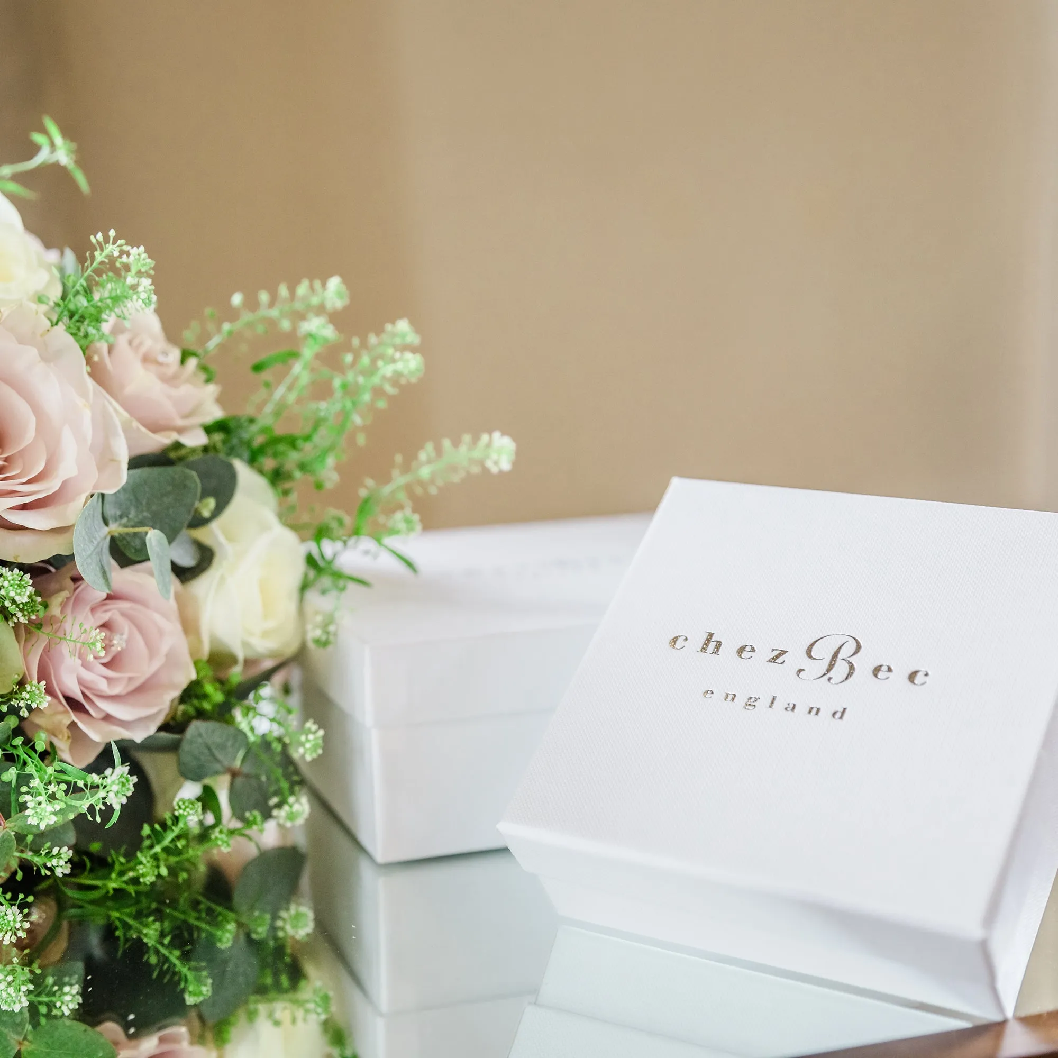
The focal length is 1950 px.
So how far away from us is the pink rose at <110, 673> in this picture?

0.565 metres

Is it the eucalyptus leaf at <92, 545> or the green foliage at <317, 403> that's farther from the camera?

The green foliage

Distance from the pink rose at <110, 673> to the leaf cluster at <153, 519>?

0.048 metres

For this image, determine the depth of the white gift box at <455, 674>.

0.602 metres

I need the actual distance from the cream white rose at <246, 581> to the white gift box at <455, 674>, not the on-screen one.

0.077 metres

